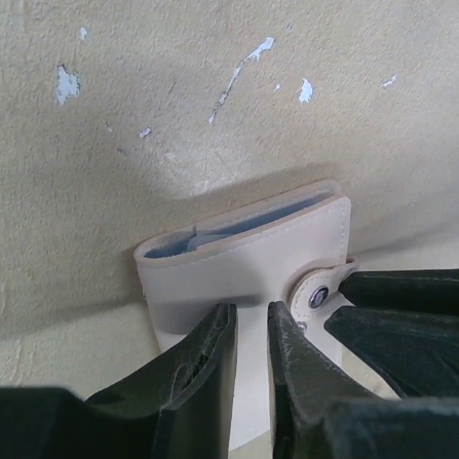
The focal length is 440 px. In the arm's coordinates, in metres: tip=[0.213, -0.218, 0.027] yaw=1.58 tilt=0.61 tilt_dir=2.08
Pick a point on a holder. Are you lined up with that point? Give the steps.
Holder: pixel (264, 249)
Where the gripper would land if lowered straight down: (244, 303)
Offset right in the picture ≈ 0.008 m
Offset up in the picture ≈ 0.020 m
Picture right, in the arm's axes = (cos(yaw), sin(yaw)) = (cos(1.58), sin(1.58)) = (-0.009, 1.000)
Picture up, in the arm's axes = (-sin(yaw), cos(yaw)) = (-1.000, -0.009)
Move = offset right * picture right + offset up * picture up = 0.008 * (-0.009, 1.000) + 0.020 * (-1.000, -0.009) = (-0.020, 0.008) m
Goal = tip + move = (0.213, -0.218) + (-0.020, 0.008) = (0.193, -0.210) m
Distance to move = sqrt((-0.020)^2 + 0.008^2) = 0.022 m
Lined up (within 0.02 m)? 0.022 >= 0.02, so no
